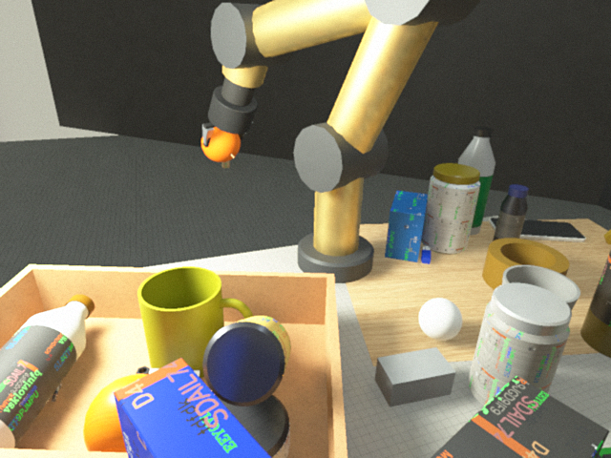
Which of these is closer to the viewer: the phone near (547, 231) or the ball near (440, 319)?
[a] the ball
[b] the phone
a
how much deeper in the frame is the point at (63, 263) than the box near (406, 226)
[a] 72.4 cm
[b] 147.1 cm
b
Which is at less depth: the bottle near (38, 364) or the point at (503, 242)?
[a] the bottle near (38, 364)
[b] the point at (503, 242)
a
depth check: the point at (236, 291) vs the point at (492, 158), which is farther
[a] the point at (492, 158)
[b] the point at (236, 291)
a
